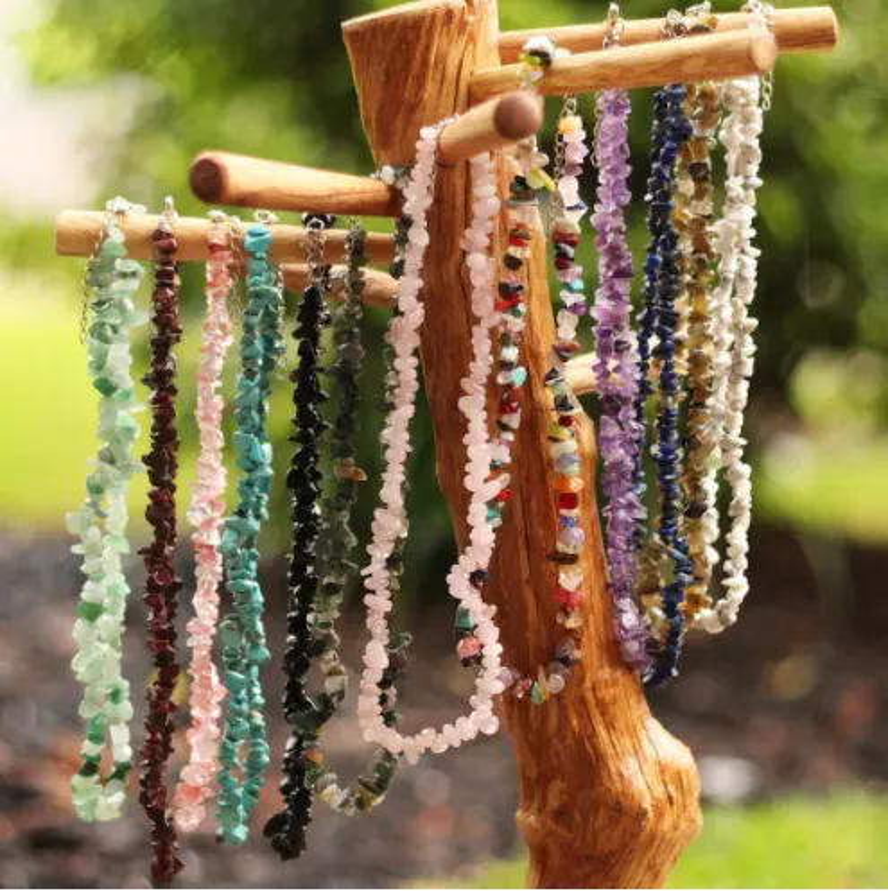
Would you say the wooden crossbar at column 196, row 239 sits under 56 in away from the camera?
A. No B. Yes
B
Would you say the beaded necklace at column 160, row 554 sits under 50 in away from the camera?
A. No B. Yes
B
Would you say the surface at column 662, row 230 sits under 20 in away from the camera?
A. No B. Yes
A
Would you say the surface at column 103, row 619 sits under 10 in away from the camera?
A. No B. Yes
A
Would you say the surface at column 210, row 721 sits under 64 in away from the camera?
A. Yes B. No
A
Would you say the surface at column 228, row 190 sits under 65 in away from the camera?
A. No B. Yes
B
